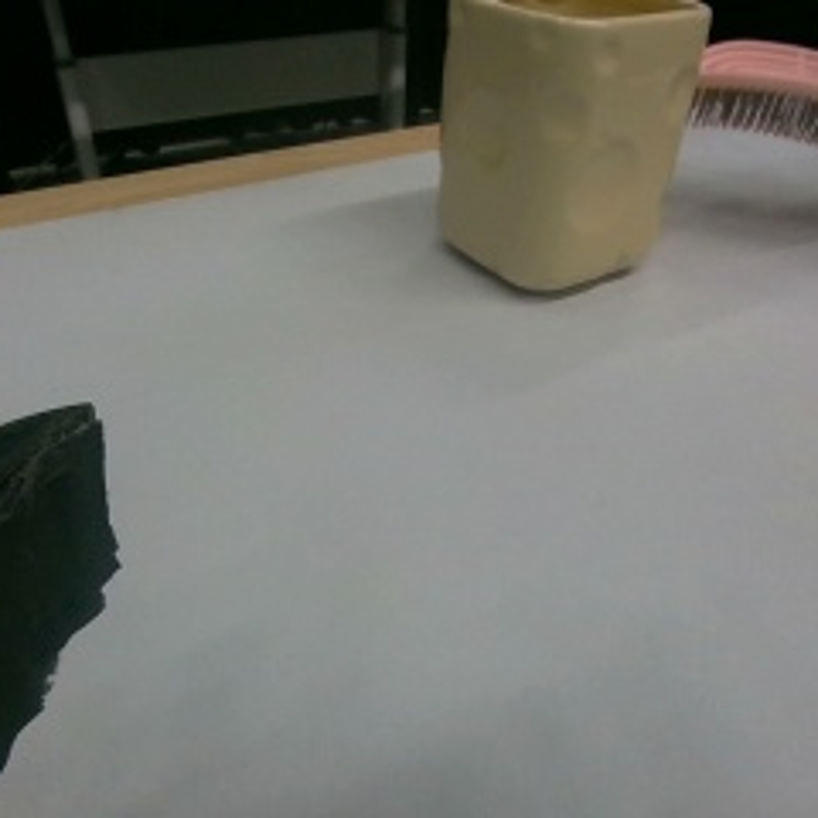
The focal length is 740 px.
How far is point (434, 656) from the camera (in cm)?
18.4
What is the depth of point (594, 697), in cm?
17.7
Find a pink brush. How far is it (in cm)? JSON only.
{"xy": [782, 90], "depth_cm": 34.5}
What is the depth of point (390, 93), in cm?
179.2
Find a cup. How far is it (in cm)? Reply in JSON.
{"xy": [570, 73], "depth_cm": 26.2}
